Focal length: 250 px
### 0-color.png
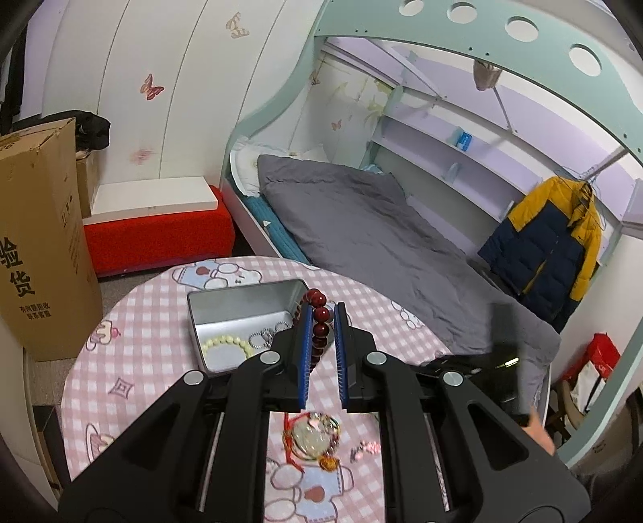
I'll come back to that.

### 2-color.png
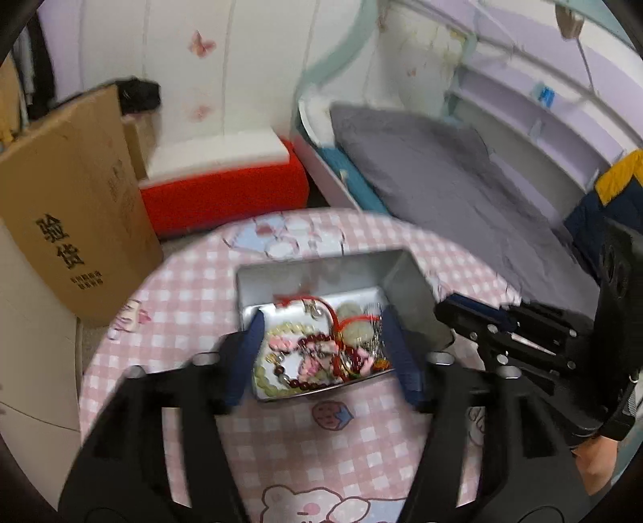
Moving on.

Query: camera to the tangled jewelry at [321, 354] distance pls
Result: 0.189 m
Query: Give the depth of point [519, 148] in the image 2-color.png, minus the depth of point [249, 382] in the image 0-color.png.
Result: 1.055 m
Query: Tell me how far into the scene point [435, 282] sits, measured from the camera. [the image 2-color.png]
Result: 0.275 m
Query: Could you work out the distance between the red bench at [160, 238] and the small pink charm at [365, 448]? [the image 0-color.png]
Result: 1.114 m
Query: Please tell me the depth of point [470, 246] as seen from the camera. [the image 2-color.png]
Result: 0.674 m
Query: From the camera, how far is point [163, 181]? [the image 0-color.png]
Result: 1.089 m
